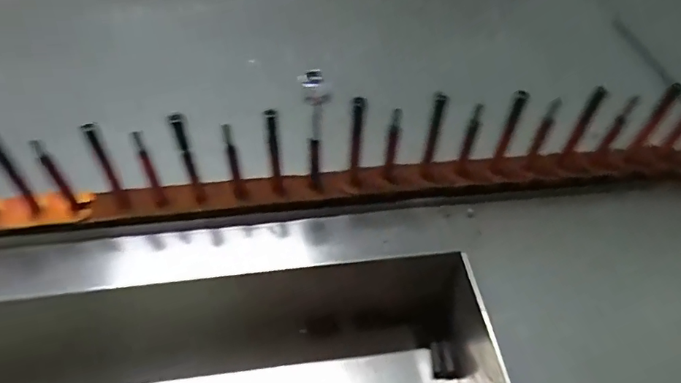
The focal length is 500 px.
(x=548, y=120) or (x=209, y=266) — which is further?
(x=209, y=266)

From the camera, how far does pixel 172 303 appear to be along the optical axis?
0.80 metres

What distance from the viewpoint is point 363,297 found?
0.73 metres

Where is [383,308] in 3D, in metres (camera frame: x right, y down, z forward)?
(0.063, 0.171, 0.728)

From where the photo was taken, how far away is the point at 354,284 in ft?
2.41

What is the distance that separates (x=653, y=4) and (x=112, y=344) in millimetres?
1493

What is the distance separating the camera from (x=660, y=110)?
67.8 cm

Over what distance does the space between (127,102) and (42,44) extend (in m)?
0.17

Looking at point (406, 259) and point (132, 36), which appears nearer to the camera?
point (406, 259)

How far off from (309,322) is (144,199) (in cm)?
30.9

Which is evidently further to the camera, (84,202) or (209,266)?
(209,266)

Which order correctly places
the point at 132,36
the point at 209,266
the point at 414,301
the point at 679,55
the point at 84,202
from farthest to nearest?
the point at 679,55 → the point at 132,36 → the point at 209,266 → the point at 414,301 → the point at 84,202

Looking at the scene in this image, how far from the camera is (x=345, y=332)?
75.5 cm

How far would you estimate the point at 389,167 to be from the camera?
26.36 inches

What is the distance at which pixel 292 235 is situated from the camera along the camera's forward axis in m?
0.81

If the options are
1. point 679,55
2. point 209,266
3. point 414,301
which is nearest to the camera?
point 414,301

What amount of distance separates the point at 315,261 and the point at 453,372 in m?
0.26

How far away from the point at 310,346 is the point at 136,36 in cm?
68.7

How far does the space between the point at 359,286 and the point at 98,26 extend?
69.3 centimetres

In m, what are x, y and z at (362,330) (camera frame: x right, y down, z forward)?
(0.033, 0.210, 0.748)

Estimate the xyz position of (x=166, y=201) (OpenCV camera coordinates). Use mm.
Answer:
(-228, 13, 650)

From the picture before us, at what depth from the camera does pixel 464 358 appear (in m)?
0.72

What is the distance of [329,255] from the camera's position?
73.1 cm
